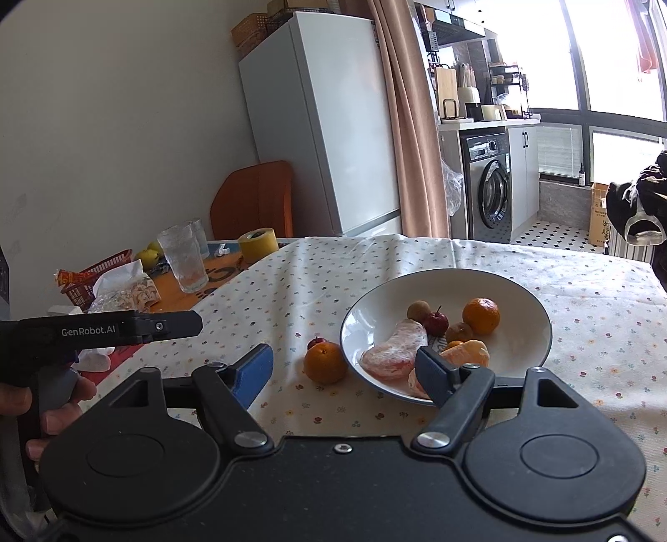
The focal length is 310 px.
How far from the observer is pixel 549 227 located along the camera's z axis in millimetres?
2191

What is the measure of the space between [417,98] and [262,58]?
0.662 meters

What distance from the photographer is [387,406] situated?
250 millimetres

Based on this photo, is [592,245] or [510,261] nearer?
[510,261]

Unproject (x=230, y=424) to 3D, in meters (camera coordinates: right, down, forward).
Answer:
(-0.025, 0.033, 0.061)

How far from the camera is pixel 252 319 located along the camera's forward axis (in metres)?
0.421

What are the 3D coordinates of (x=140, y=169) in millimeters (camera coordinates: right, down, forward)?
(-858, -450, 1057)

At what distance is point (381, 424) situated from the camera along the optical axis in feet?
0.768

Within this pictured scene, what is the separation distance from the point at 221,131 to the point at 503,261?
1.308m

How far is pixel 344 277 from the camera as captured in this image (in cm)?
48.2

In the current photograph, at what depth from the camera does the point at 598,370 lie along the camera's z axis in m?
0.210

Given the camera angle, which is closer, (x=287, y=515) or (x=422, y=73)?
(x=287, y=515)

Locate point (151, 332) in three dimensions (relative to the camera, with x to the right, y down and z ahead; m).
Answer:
(-0.117, 0.035, 0.162)

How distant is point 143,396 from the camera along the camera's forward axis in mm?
73

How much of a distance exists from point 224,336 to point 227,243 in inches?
16.58

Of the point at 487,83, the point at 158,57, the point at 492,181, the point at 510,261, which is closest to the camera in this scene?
the point at 510,261

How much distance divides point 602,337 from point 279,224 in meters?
1.061

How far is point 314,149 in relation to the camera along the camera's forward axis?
104.1 cm

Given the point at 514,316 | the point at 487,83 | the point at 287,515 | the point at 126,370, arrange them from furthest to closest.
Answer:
the point at 487,83
the point at 126,370
the point at 514,316
the point at 287,515

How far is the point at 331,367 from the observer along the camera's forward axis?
27.5 cm

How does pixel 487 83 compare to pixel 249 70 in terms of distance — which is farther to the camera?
pixel 487 83

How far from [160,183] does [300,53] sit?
785mm
